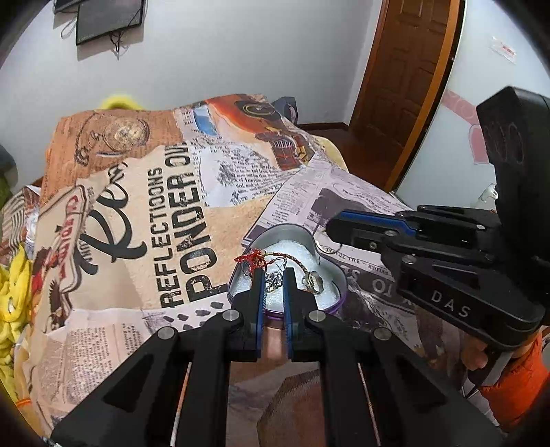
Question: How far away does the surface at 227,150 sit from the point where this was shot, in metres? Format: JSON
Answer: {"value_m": 0.352}

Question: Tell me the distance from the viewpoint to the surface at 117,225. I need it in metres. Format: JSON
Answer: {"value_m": 0.208}

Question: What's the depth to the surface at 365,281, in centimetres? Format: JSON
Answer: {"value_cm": 20.1}

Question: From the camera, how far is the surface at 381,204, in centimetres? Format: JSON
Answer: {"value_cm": 30.3}

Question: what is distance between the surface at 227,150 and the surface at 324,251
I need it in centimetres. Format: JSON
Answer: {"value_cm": 24.4}

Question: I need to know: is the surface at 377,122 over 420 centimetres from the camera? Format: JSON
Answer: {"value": false}

